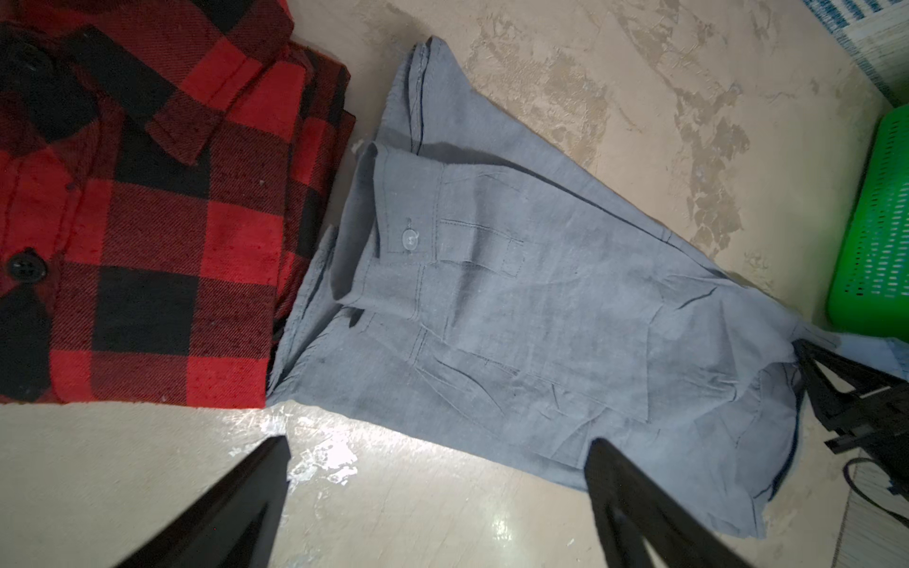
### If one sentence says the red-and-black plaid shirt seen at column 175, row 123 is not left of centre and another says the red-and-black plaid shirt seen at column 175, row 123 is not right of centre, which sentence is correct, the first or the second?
The second

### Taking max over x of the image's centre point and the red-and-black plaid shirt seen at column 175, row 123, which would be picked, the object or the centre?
The centre

